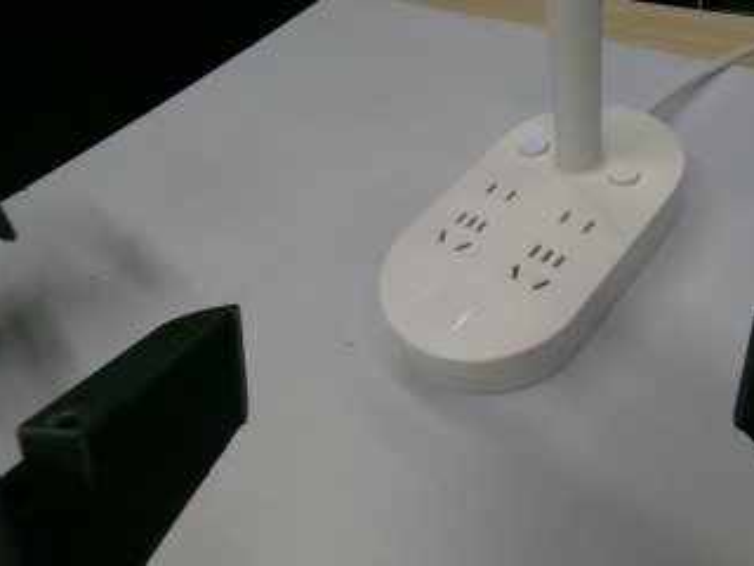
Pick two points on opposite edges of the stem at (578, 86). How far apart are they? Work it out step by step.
Real span ≈ 2.1 cm
Opposite edges: (552, 86), (602, 86)
Span in pixels = 602 - 552 = 50 px
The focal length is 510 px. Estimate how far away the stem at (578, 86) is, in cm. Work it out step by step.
Distance = focal length · real span / span in pixels = 510 · 2.1 / 50 = 21.4 cm
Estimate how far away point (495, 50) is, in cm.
40.8
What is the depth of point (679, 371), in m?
0.213
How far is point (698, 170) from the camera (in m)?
0.279
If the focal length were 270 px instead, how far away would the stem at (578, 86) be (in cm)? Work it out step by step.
Distance = focal length · real span / span in pixels = 270 · 2.1 / 50 = 11.3 cm
